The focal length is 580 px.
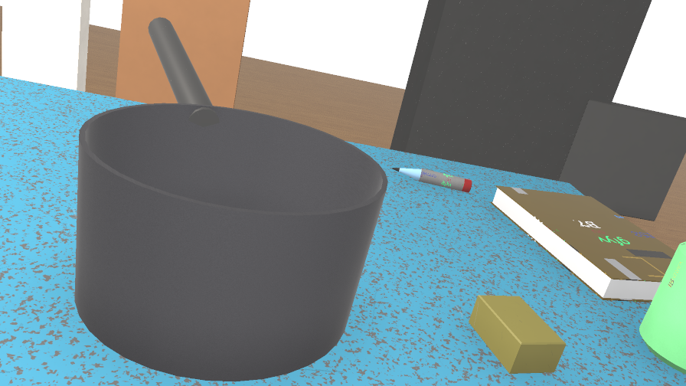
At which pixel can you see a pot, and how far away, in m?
(213,258), 0.261 m

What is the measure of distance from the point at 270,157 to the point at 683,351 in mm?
309

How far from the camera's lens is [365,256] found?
329 mm

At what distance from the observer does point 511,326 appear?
356 millimetres

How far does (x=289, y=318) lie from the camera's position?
28.9 centimetres

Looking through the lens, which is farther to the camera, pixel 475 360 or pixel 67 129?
pixel 67 129

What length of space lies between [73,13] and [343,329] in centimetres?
131.5

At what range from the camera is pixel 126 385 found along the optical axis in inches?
10.78

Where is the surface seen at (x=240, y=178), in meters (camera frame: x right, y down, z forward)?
(-0.075, -0.011, 0.422)

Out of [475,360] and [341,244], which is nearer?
[341,244]

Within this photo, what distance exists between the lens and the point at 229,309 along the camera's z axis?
273mm

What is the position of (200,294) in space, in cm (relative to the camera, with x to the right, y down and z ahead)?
(-6.6, 4.7, 26.8)

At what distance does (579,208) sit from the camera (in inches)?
24.41

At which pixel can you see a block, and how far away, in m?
[516, 335], 0.348 m

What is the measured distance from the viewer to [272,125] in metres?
0.41

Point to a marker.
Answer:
(438, 178)

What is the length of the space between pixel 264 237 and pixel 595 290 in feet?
1.10

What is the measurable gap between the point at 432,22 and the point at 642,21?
0.91 metres

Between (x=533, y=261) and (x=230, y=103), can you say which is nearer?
(x=533, y=261)

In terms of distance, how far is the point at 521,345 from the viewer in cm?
34.2
